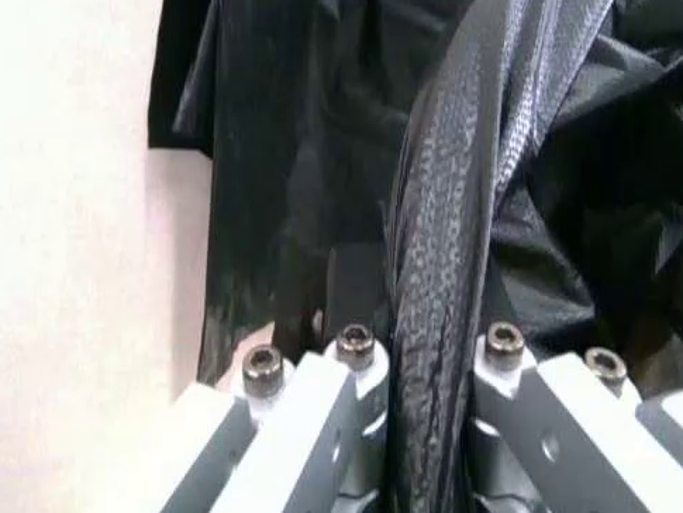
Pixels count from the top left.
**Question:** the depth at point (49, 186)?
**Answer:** Around 29.8 cm

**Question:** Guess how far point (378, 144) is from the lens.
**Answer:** Around 36.7 cm

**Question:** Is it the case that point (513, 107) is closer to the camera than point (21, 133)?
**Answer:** Yes

